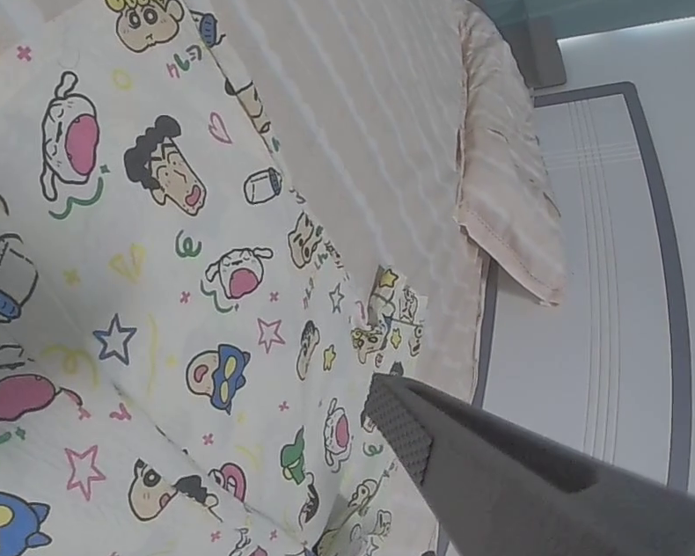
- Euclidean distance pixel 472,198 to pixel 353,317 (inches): 20.0
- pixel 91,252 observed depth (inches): 7.4
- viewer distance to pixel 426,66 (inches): 29.6
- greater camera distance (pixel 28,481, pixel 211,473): pixel 211,473
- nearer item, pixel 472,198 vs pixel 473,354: pixel 472,198
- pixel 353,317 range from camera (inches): 17.9
